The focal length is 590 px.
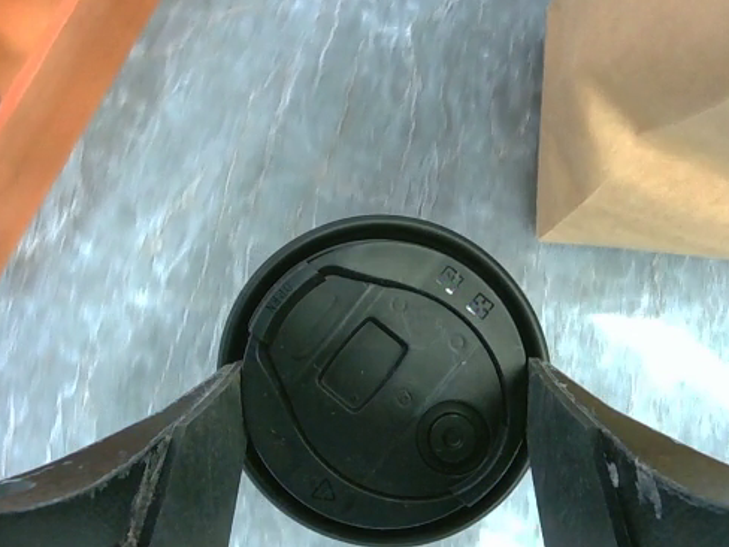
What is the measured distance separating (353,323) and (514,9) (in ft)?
0.763

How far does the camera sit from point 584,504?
0.095 metres

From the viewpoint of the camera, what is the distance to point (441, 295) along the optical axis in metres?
0.145

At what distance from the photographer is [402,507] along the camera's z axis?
141 millimetres

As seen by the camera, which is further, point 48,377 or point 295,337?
point 48,377

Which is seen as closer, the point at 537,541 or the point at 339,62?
the point at 537,541

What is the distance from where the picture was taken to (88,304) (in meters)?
0.303

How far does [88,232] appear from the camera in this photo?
1.008ft

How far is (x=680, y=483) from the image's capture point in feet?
0.231

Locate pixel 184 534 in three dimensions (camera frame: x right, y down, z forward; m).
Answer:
(-0.030, 0.043, 0.096)

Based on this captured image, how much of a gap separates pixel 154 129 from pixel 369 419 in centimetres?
22.9

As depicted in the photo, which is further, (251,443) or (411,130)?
(411,130)

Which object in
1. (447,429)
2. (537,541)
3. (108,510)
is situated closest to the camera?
(108,510)

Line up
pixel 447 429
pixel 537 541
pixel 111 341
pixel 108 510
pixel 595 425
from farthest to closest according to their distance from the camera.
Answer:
pixel 111 341
pixel 537 541
pixel 447 429
pixel 595 425
pixel 108 510

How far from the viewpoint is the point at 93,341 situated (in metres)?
0.300

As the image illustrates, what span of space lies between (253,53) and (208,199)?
8.0 centimetres

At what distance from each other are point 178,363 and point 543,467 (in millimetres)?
218

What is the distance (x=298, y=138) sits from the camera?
305mm

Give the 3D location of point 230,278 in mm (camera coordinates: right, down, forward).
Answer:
(-67, 3, 299)

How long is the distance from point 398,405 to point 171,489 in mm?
64

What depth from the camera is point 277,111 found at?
307mm

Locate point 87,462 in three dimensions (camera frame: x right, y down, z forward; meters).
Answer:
(-0.041, 0.028, 0.086)

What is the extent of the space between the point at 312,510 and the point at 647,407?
0.657ft
